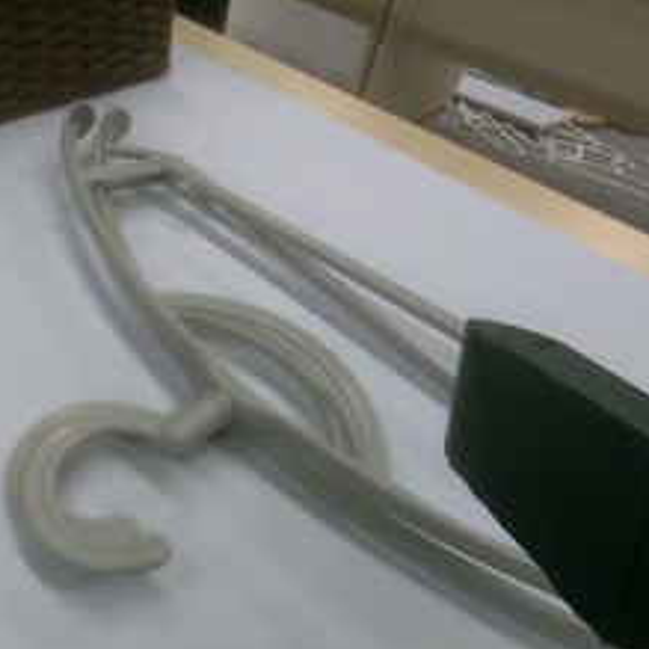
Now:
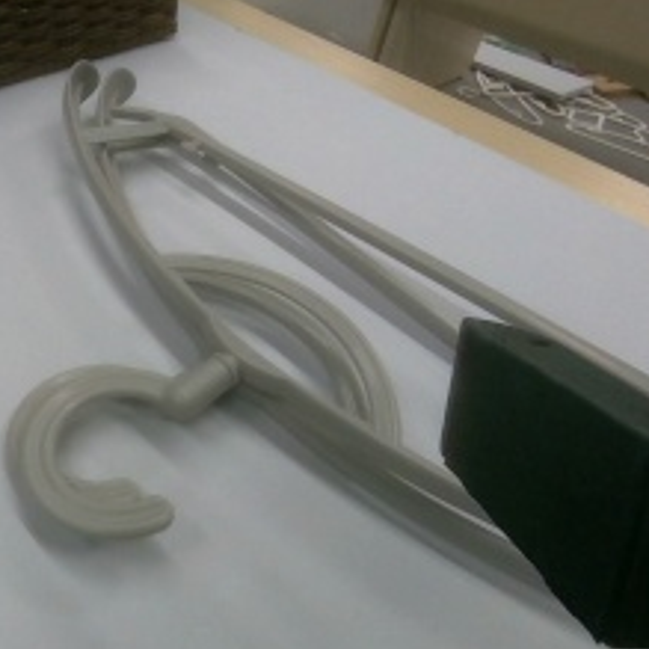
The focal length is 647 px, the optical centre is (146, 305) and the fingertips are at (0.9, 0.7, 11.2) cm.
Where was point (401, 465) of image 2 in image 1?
[390, 502]
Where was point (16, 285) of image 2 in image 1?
[15, 322]
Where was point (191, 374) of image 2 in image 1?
[186, 411]
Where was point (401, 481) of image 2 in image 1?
[391, 517]
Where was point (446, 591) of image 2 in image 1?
[435, 625]
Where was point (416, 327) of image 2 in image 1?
[406, 365]
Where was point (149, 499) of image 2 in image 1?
[147, 535]
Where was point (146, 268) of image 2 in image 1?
[142, 305]
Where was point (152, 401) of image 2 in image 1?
[149, 438]
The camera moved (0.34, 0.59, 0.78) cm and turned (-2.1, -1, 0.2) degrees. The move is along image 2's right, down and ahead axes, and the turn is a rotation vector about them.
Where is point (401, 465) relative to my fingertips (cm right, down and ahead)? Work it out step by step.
In image 1: (390, 502)
Lens distortion: small
With the camera's turn undone = (390, 502) rotated by (2.1, 1, -0.2) degrees = (401, 477)
Disparity in y = 477 - 465 = 12 px
Pixels from centre = 477 - 305 = 172 px
Depth = (focal length · move down - pixels from centre · move ahead) / disparity = (647 · 0.59 - 172 · 0.78) / 12 = (381.73 - 134.16) / 12 = 247.57 / 12 = 20.6 cm
Right of the camera = (x - centre x) · depth / focal length = (401 - 146) · 20.6 / 647 = 8.1 cm
Down from the camera = (y - centre y) · depth / focal length = (465 - 305) · 20.6 / 647 = 5.1 cm
From the fingertips = (right, down, depth) - fingertips = (8.1, 5.1, 20.6) - (0.9, 0.7, 11.2) = (7.2, 4.4, 9.4) cm
Would the fingertips close on that exact spot? no
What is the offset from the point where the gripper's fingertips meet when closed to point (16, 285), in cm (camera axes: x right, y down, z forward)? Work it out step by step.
In image 1: (15, 322)
Lens distortion: small
With the camera's turn undone = (15, 322) rotated by (2.1, 1, -0.2) degrees = (27, 299)
Disparity in y = 299 - 285 = 14 px
Pixels from centre = 299 - 305 = -6 px
Depth = (focal length · move down - pixels from centre · move ahead) / disparity = (647 · 0.59 - (-6) · 0.78) / 14 = (381.73 - (-4.68)) / 14 = 386.41 / 14 = 27.6 cm
Right of the camera = (x - centre x) · depth / focal length = (16 - 146) · 27.6 / 647 = -5.5 cm
Down from the camera = (y - centre y) · depth / focal length = (285 - 305) · 27.6 / 647 = -0.9 cm
From the fingertips = (right, down, depth) - fingertips = (-5.5, -0.9, 27.6) - (0.9, 0.7, 11.2) = (-6.4, -1.6, 16.4) cm
Would the fingertips close on that exact spot? no
